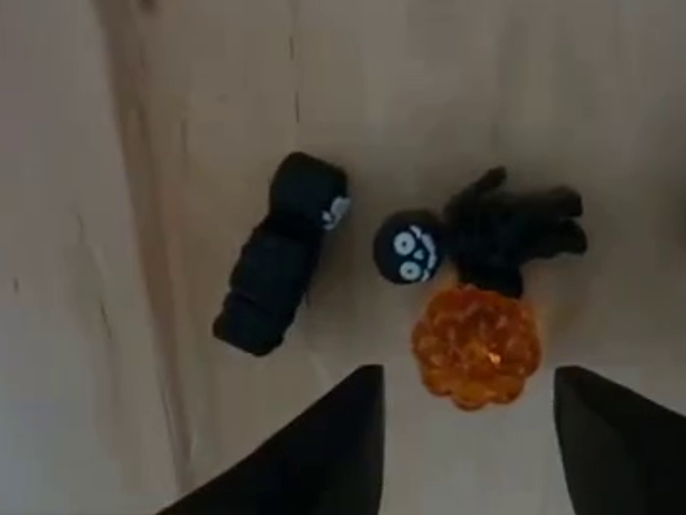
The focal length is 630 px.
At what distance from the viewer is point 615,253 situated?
10.6 cm

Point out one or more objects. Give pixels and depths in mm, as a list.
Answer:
- orange pumpkin (478,344): 101 mm

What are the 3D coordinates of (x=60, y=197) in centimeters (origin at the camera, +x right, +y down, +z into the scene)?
(-5.2, -1.1, 12.5)

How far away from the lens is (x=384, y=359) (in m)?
0.120

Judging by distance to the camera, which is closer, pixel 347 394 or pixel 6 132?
pixel 347 394

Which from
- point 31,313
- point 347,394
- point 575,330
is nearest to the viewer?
point 347,394

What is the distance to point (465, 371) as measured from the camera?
0.333 feet

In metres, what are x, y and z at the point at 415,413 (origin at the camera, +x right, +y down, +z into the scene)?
(0.014, 0.031, 0.122)

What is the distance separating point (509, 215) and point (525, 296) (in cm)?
1.9

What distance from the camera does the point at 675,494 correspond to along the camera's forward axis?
0.063 metres

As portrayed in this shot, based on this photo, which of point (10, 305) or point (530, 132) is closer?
point (530, 132)

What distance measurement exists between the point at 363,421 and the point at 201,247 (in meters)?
0.055

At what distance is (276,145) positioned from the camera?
11.4cm

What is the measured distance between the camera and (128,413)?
0.444ft

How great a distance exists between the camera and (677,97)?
0.320ft

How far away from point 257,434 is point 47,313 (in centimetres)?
4.8

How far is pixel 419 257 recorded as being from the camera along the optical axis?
0.332 feet
